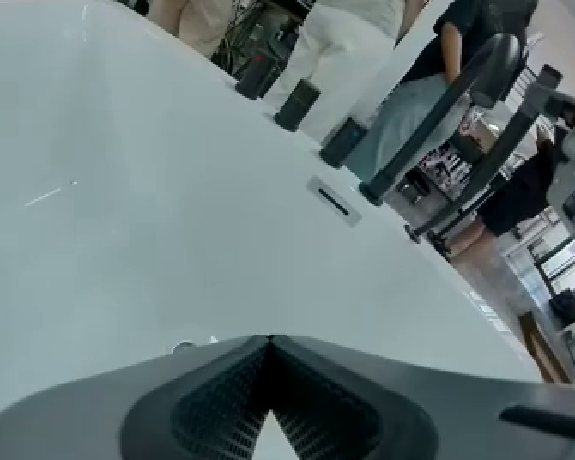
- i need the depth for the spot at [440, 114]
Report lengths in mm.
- about 326 mm
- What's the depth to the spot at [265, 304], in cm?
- about 52.8 cm
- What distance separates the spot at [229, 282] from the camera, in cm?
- about 53.1 cm
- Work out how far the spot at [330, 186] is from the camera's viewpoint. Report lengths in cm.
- about 41.7 cm
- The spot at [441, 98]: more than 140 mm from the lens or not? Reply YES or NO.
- YES
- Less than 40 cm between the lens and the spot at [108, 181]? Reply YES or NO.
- NO
